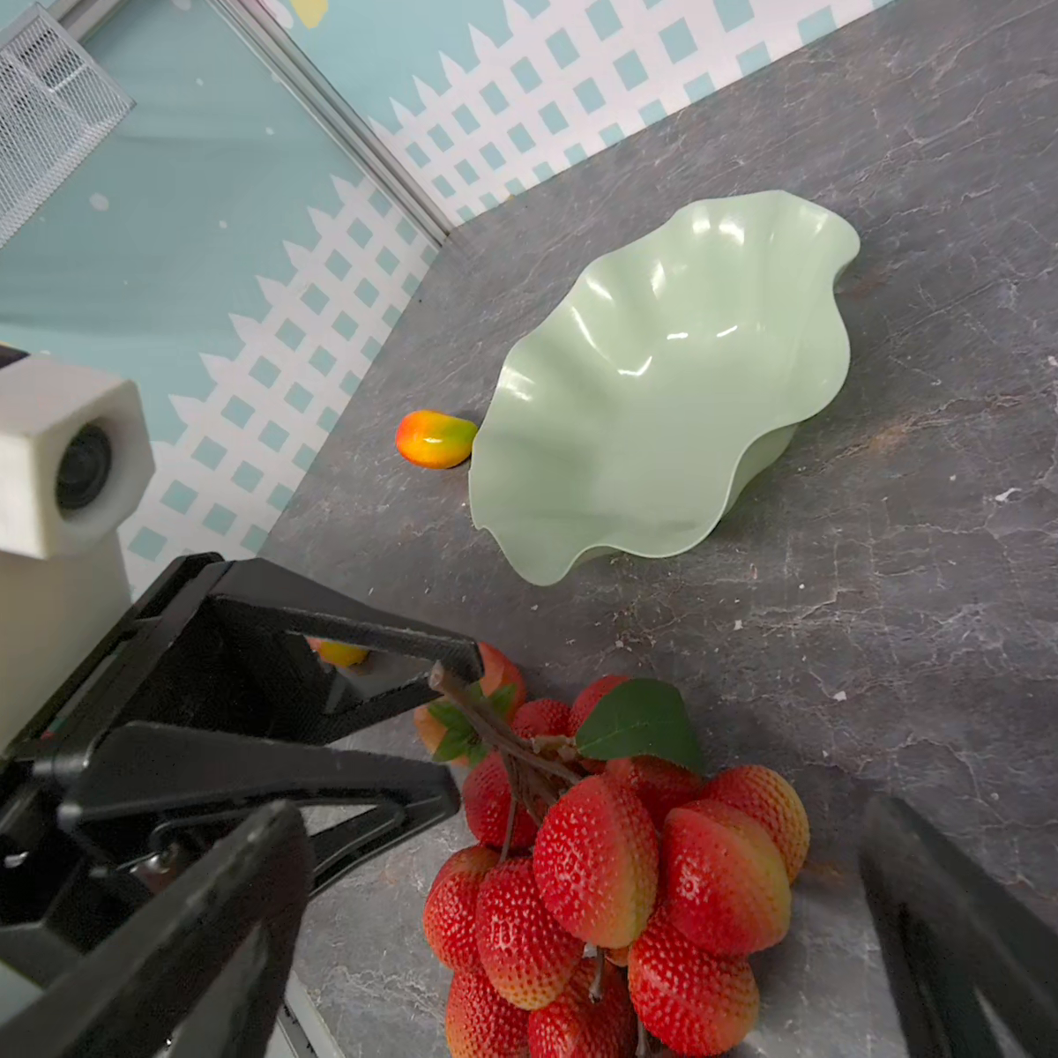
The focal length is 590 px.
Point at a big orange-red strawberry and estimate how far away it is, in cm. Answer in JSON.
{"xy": [596, 846], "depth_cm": 16.1}
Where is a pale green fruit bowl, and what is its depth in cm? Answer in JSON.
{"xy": [655, 394], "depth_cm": 37.6}
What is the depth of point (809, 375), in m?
0.261
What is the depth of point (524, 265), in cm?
63.1
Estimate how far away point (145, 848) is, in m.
0.134
